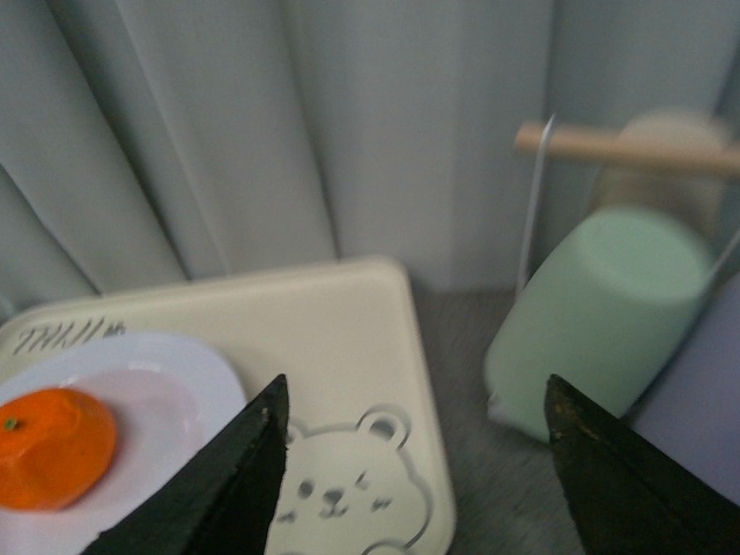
What is the depth value of pixel (333,258)? Reply in plain English. Pixel (333,258) has a depth from the camera of 42.2 centimeters.
Pixel (424,502) is less than 60 centimeters from camera, true? Return a boolean. true
How far away from the viewer does pixel (695,355) sit? Reply in plain English. Pixel (695,355) appears at a camera distance of 18.5 centimeters.
What distance is pixel (379,26) from the camera at? Reply in plain English. Along the camera's viewing axis, pixel (379,26) is 27.7 centimeters out.
